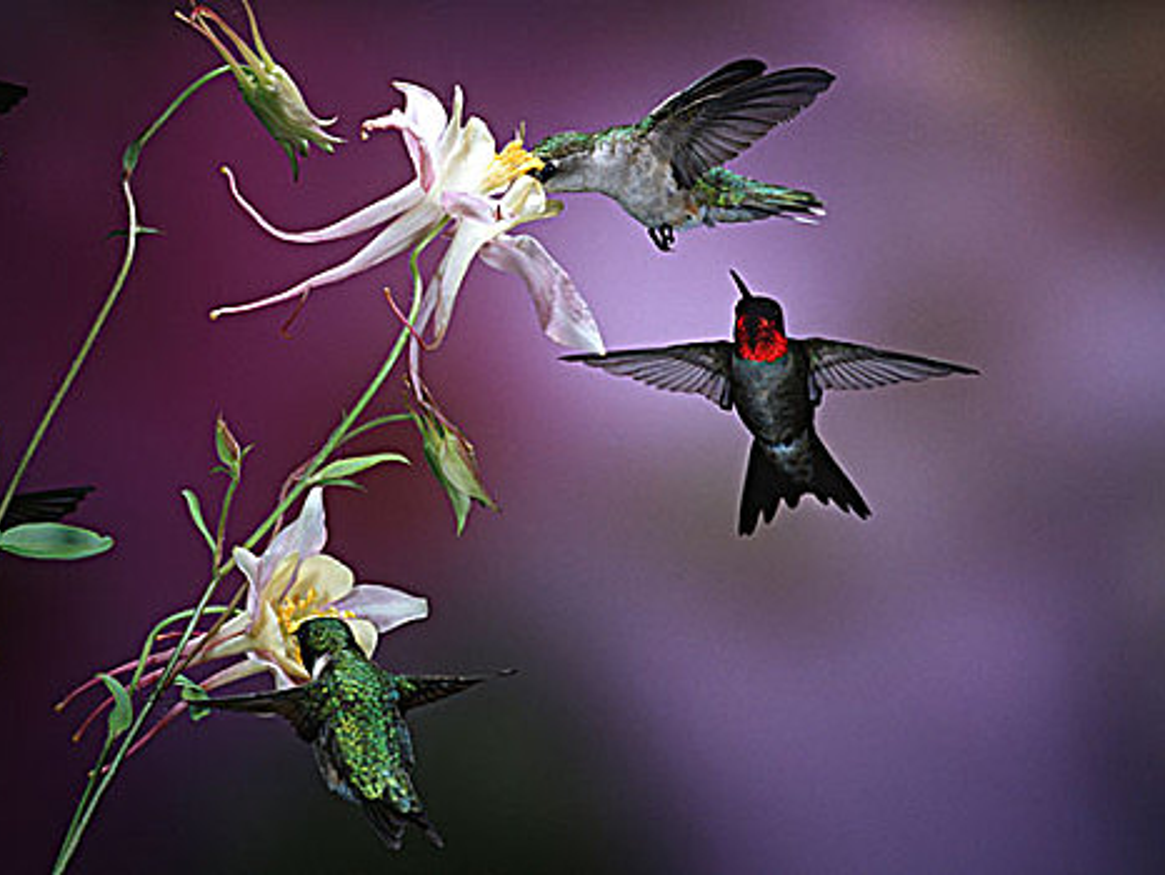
Operator: Is the columbine flower at x=466, y=203 in front of the hummingbird at x=776, y=396, as seen from the camera? Return a boolean.
Robot: True
Operator: Work out how far the spot at pixel x=1016, y=231 is from the camera's viewpoint. Round it.
Robot: 62 centimeters.
Operator: How far apart, point to point, are the hummingbird at x=776, y=396 and the columbine flower at x=466, y=203? Round it.
Robot: 18 centimeters.
Operator: Camera distance of the spot at pixel x=876, y=131? Round it.
Robot: 62 centimeters.
Operator: How far away from the viewer does the spot at pixel x=196, y=268 sit? Round it.
Robot: 58 centimeters.
Operator: How much distance separates the camera from the spot at pixel x=611, y=483? Round it.
Robot: 60 centimeters.
